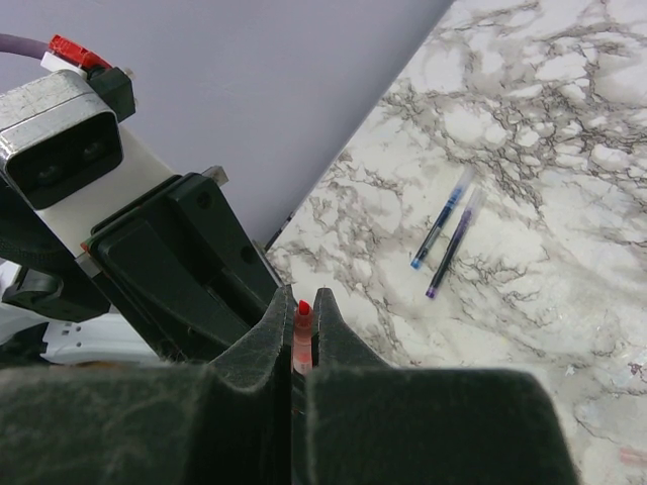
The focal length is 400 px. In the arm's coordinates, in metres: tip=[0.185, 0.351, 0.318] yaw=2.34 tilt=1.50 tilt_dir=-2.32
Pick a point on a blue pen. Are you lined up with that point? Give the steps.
Blue pen: pixel (463, 182)
Going straight down, the gripper lands at: (548, 419)
Gap right in the picture ≈ -0.012 m
Gap up in the picture ≈ 0.280 m
Picture right, in the arm's axes = (cos(yaw), sin(yaw)) = (cos(2.34), sin(2.34)) = (-0.696, 0.718)
Picture up, in the arm's axes = (-sin(yaw), cos(yaw)) = (-0.718, -0.696)
Move = gap right × picture right + gap up × picture up = -0.012 × (-0.696, 0.718) + 0.280 × (-0.718, -0.696) = (-0.193, -0.203) m
New position = tip + move = (0.185, 0.351) + (-0.193, -0.203) = (-0.008, 0.148) m
Length of the move = √((-0.193)² + (-0.203)²) = 0.280 m
Lined up (within 0.02 m)? 0.280 ≥ 0.02, so no
